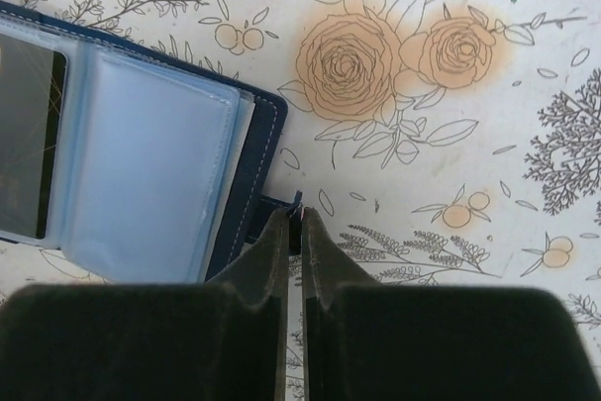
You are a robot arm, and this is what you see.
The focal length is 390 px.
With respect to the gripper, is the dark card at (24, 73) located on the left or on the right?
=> left
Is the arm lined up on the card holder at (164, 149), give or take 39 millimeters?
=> No.
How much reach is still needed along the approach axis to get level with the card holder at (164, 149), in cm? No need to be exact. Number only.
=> 2
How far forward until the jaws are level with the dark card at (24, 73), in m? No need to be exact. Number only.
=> 0.04
